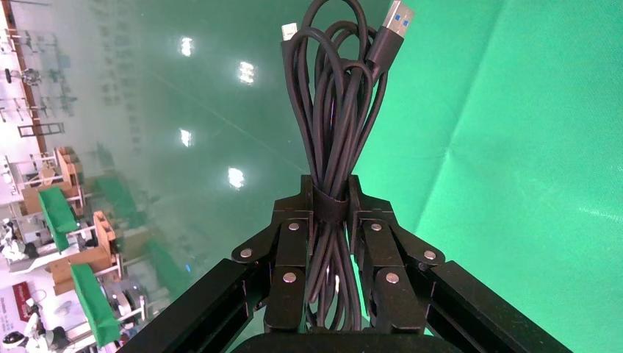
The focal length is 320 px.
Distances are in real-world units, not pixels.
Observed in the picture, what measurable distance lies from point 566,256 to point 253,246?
24.7cm

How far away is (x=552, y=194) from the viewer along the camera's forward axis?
23.3 centimetres

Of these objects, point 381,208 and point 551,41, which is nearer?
point 381,208

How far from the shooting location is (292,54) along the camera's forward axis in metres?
0.140

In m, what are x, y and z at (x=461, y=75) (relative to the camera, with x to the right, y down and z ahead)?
(0.123, -0.086, 0.262)

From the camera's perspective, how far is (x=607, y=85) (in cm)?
20.0

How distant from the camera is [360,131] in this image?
143 millimetres

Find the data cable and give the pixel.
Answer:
(335,110)

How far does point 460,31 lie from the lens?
0.836 feet

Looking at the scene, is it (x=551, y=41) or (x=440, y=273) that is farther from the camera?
(x=551, y=41)

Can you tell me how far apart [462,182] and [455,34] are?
12.3 cm

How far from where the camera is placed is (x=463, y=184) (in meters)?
0.280

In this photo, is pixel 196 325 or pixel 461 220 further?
pixel 461 220

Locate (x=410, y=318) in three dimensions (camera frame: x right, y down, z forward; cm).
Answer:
(2.4, 3.4, 7.9)

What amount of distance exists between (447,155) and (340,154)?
17.6 centimetres

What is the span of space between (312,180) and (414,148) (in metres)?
0.180

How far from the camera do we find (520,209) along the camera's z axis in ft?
0.824

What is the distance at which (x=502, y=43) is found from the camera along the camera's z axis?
0.236 metres
